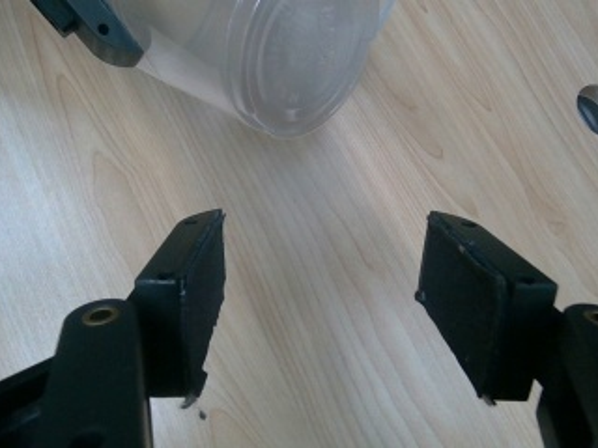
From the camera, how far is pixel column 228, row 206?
0.265 meters
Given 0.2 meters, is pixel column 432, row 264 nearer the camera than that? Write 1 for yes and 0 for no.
1
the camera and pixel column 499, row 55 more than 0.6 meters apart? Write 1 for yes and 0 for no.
0
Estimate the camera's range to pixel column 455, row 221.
0.096 meters
